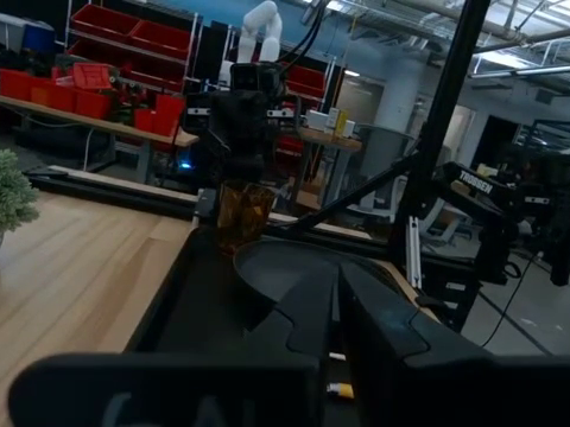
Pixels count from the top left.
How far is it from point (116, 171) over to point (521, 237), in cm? 321.8cm
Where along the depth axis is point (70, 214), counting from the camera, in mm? 655mm
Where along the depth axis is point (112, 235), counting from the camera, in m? 0.613m
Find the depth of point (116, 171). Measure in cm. 331.5cm
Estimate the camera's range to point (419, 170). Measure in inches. 28.8in
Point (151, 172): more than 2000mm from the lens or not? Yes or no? Yes
